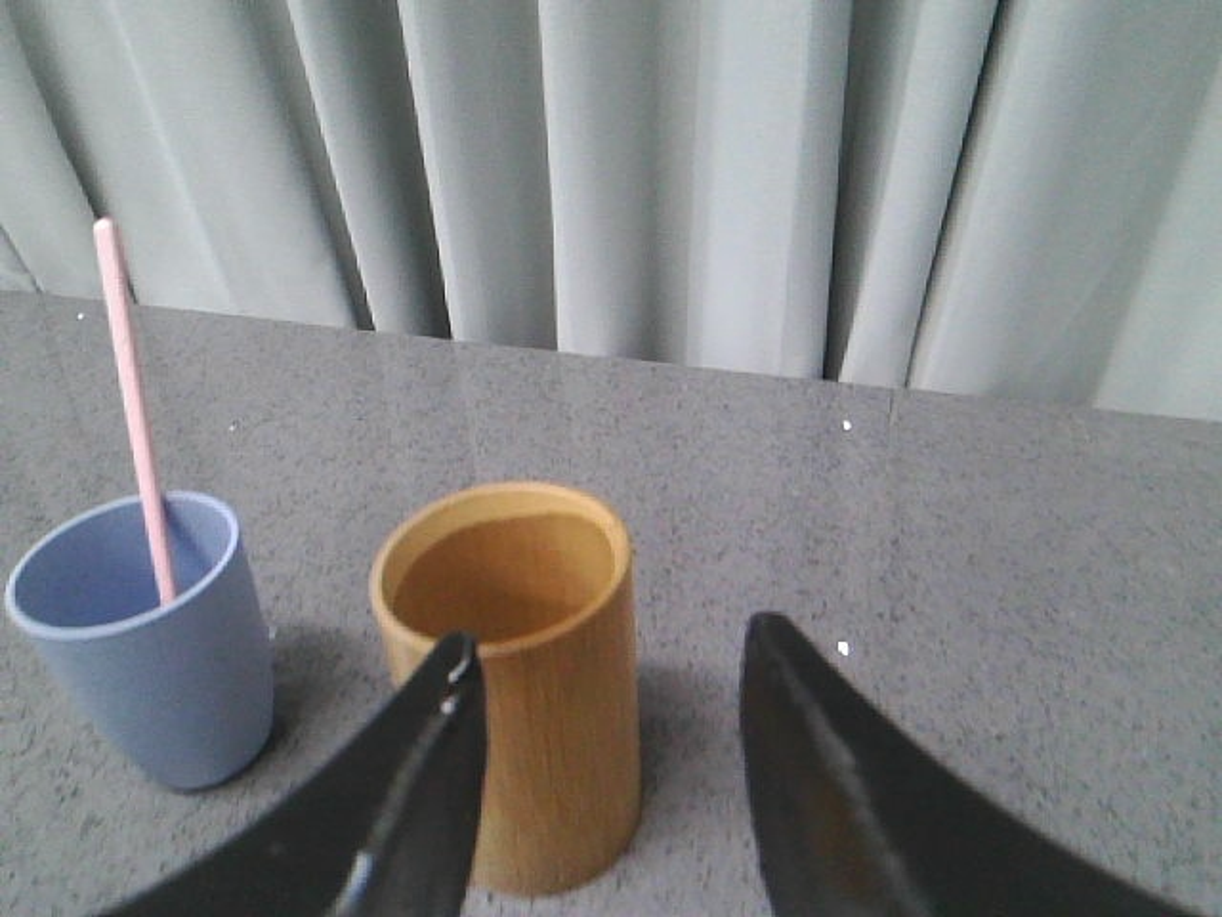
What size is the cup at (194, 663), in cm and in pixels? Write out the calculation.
Real span ≈ 11.4 cm
Edge pixels: (84, 514), (258, 749)
Span in the image = √((258 − 84)² + (749 − 514)²) = 292 px
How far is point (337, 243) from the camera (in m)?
0.701
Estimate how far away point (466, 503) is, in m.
0.322
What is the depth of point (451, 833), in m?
0.091
